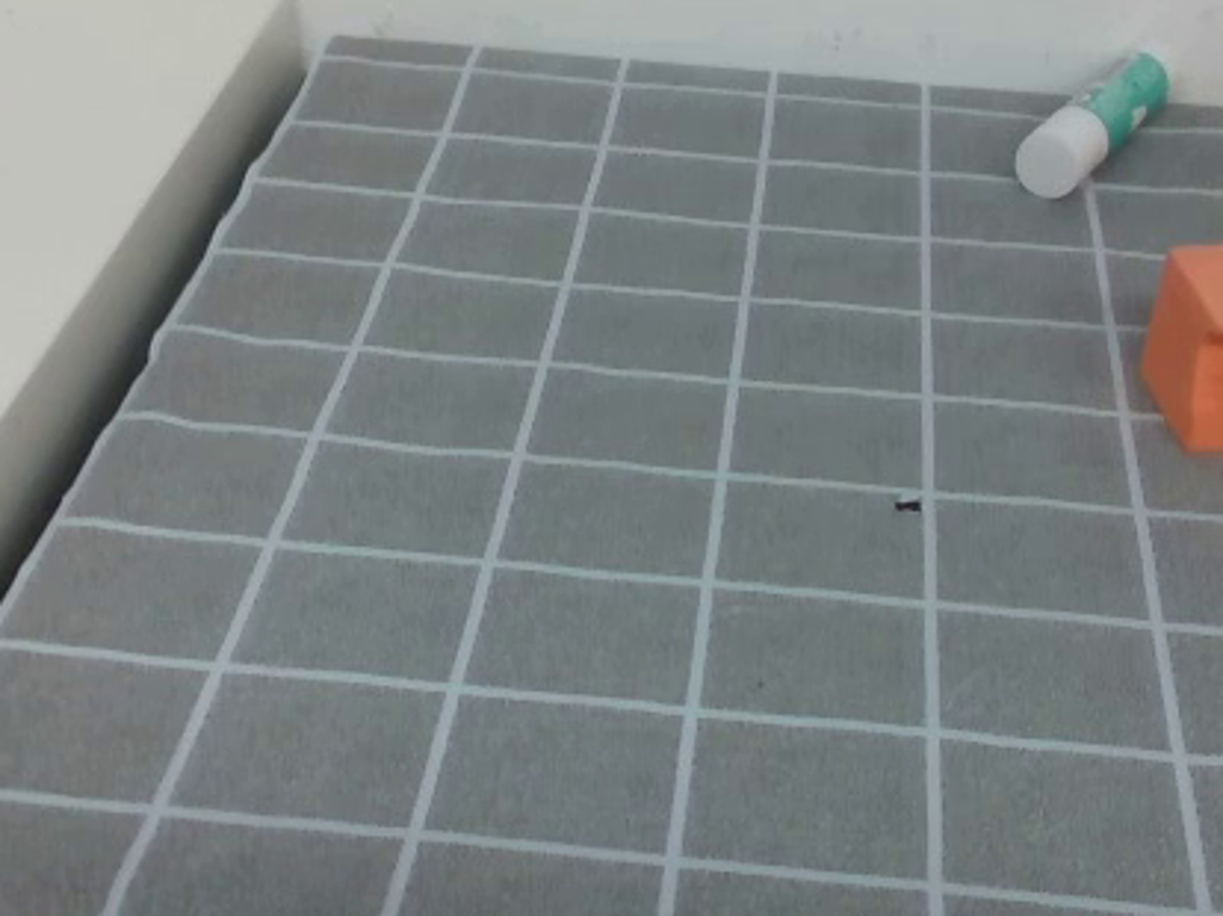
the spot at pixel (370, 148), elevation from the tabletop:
0 millimeters
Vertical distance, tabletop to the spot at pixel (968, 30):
19 millimeters
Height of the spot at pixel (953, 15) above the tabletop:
24 millimeters
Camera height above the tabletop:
263 millimeters
